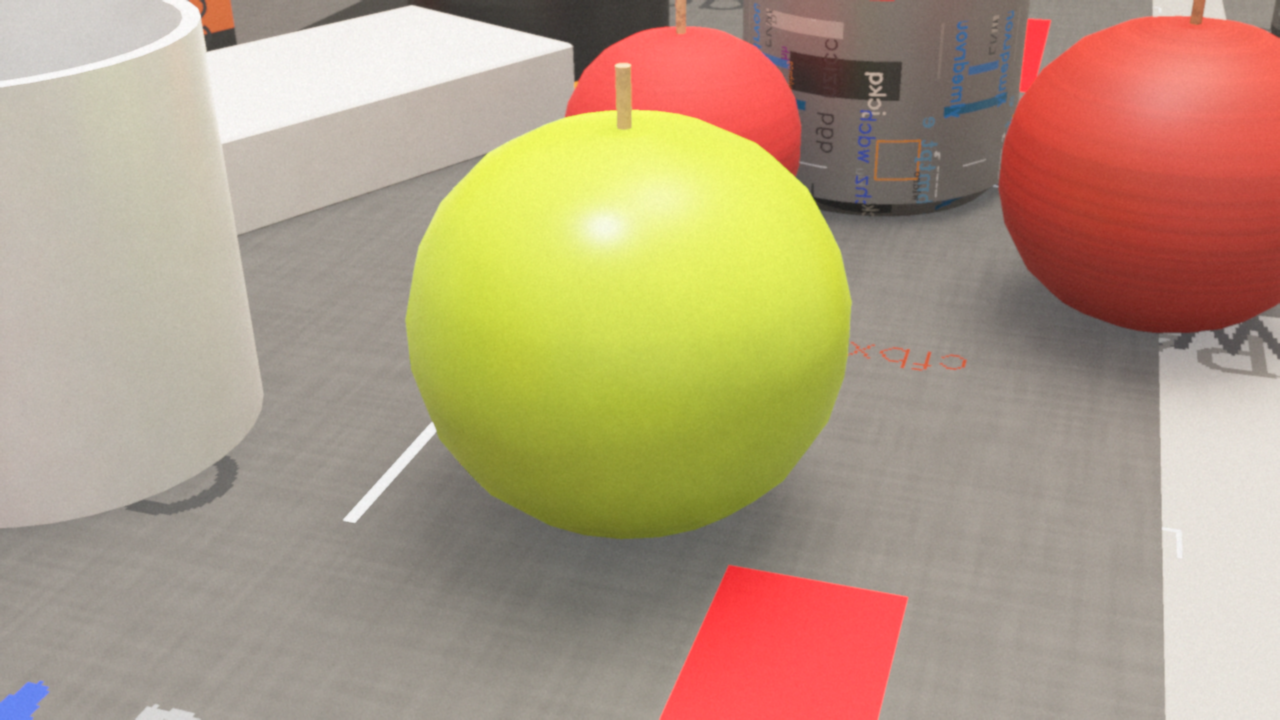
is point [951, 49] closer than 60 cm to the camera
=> Yep
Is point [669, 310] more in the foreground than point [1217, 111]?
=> Yep
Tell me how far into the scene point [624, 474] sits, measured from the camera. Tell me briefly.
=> Around 20.7 cm.
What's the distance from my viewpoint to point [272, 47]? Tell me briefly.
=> The depth is 43.6 cm.
